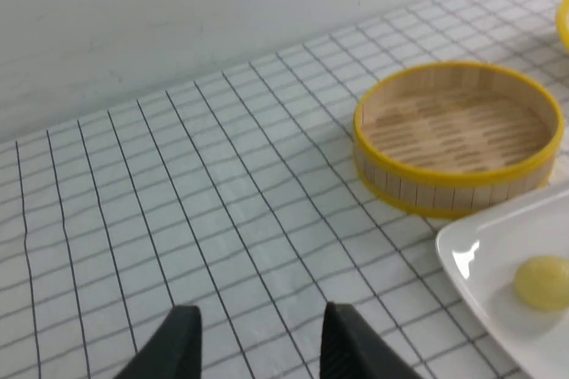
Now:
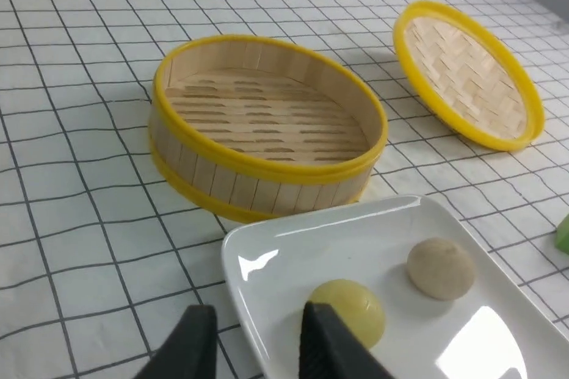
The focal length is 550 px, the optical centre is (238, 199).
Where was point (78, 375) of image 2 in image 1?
hidden
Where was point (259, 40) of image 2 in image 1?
[430, 66]
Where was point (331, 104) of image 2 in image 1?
[507, 103]
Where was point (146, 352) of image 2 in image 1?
[395, 327]
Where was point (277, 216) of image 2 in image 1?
[476, 211]
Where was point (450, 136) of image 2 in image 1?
out of view
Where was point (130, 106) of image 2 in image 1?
[335, 144]
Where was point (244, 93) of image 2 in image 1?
[426, 112]
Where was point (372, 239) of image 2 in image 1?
[566, 215]
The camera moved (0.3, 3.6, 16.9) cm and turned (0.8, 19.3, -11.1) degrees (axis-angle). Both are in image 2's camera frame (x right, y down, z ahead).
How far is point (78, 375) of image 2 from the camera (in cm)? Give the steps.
Match in image 1: hidden, so can't triangulate
Depth ≈ 35.1 cm
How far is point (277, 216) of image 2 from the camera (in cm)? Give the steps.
Match in image 1: (476, 211)
Lens distortion: small
With the camera's turn undone = (476, 211) rotated by (-0.8, -19.3, 11.1) degrees = (272, 242)
Shift in y = 242 - 216 = 26 px
Pixels from centre = 242 - 199 = 43 px
Depth = (focal length · move down - pixels from centre · move ahead) / shift = (550 · 3.6 - 43 · 16.9) / 26 = (1980 - 726.7) / 26 = 1253.3 / 26 = 48.2 cm
